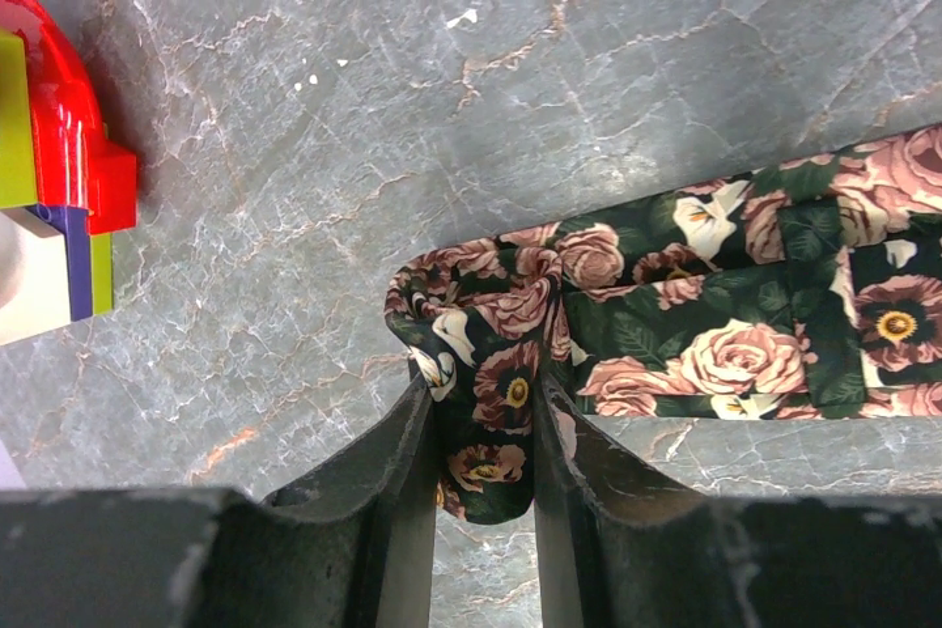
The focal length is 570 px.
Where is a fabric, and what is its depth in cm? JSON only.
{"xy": [809, 288], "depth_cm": 12.7}
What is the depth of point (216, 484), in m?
0.29
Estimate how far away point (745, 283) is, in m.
0.14
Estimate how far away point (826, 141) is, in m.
0.13
